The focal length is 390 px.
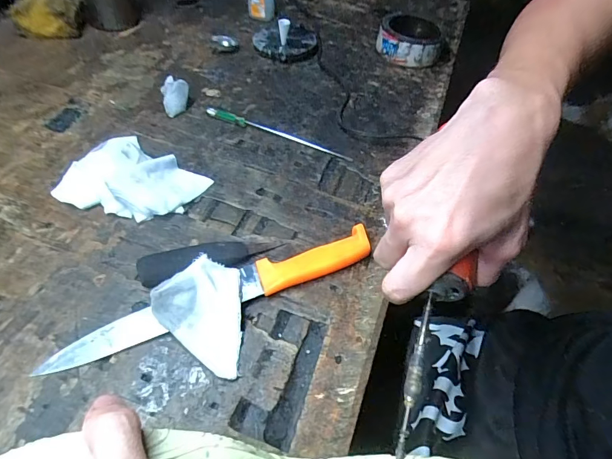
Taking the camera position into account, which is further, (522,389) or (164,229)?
(164,229)

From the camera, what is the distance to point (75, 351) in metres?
0.306

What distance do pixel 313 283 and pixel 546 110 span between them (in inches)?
8.84

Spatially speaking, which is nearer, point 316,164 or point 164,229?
point 164,229

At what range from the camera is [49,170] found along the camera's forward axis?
0.427 m

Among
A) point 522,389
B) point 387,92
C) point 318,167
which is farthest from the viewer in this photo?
point 387,92

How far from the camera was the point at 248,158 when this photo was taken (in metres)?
0.464

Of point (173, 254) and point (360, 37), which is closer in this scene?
point (173, 254)

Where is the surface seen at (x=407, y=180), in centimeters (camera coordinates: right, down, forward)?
(6.2, -3.0, 24.1)

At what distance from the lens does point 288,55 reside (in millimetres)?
598

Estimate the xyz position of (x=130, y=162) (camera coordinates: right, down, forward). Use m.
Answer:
(-0.188, -0.072, 0.421)

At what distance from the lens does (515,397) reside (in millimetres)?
339

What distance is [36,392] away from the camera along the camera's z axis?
11.35 inches

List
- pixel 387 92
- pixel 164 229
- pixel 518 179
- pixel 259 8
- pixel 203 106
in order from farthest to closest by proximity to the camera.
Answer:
pixel 259 8, pixel 387 92, pixel 203 106, pixel 164 229, pixel 518 179

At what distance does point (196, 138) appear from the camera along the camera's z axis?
48.4cm

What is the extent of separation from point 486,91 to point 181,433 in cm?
24.9

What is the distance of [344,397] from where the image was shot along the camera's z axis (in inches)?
12.01

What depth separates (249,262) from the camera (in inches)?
14.40

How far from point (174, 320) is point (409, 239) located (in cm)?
20.2

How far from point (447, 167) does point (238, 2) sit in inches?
26.62

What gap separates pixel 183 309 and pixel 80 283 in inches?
4.06

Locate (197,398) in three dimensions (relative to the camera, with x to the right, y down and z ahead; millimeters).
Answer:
(-82, 128, 295)

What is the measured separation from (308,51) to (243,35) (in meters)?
0.120
